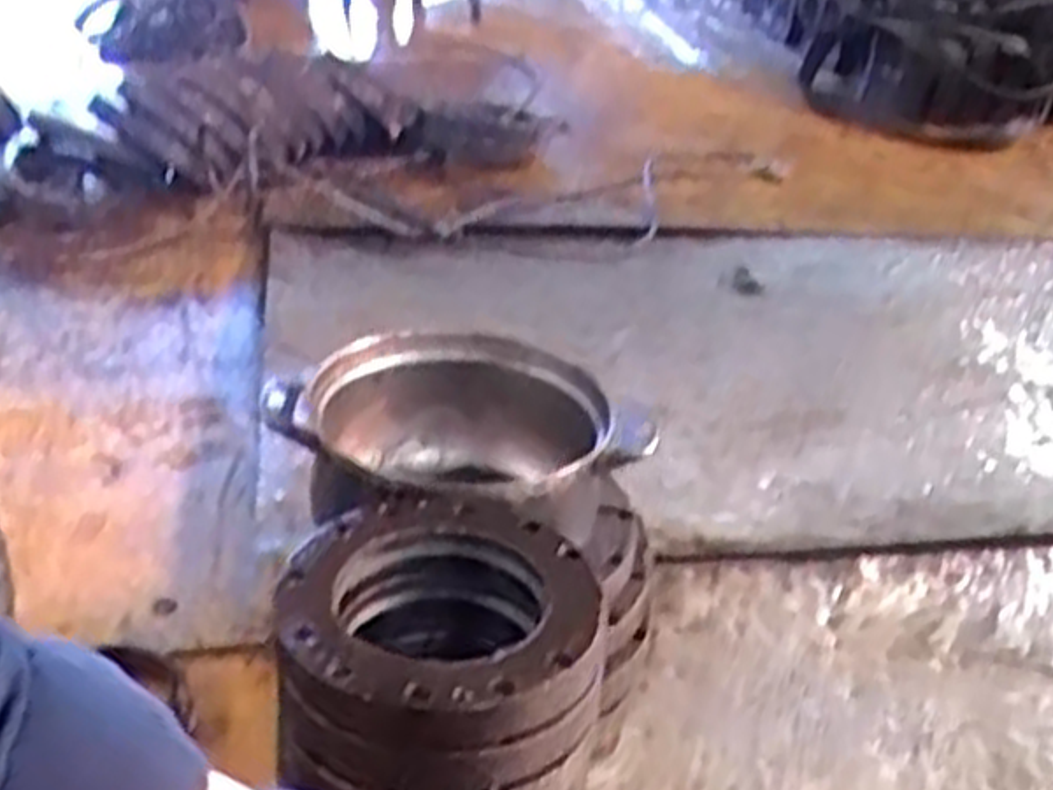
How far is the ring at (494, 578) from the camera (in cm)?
82.5
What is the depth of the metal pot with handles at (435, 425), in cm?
104.3
